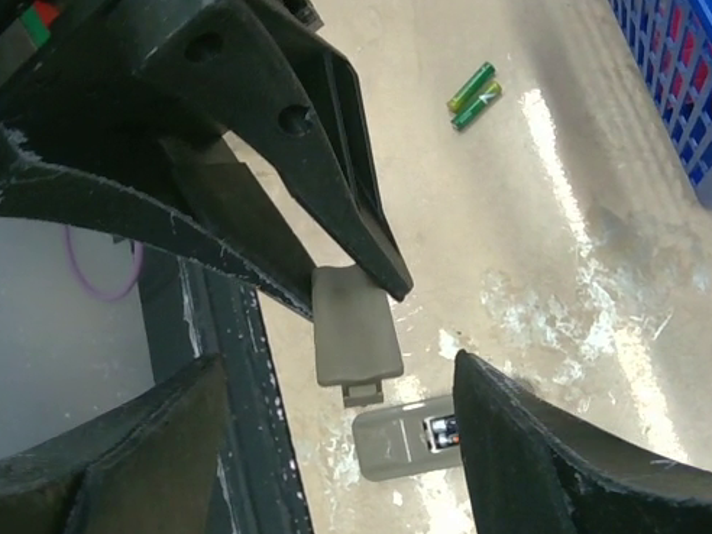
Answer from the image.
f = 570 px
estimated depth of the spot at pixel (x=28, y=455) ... 3.1 inches
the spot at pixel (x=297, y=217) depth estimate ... 18.7 inches
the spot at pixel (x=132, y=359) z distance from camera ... 19.6 inches
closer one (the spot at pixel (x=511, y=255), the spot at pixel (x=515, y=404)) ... the spot at pixel (x=515, y=404)
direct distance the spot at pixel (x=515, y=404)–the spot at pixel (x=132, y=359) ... 18.1 inches
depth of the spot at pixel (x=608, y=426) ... 14.7 inches
